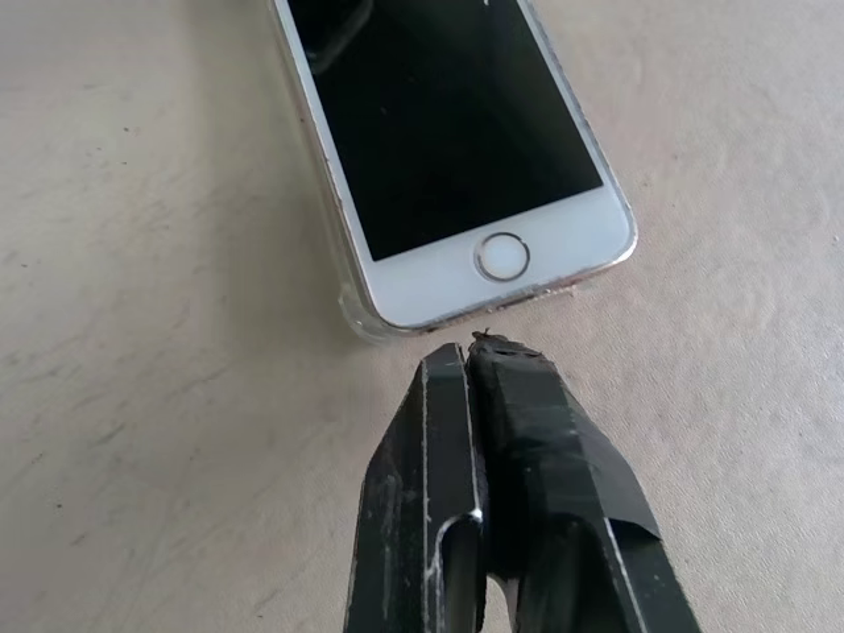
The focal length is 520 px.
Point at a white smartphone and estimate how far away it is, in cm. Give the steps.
Location: (476, 198)
Endpoints: (324, 173), (573, 93)
Apparent size = √((573 - 324)² + (173 - 93)²) = 262 px
True size ≈ 6.2 cm
Distance = focal length × true size / apparent size = 520 × 6.2 / 262 = 12.3 cm
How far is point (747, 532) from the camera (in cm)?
11.0
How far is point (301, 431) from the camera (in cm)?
11.3
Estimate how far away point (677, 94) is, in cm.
13.1
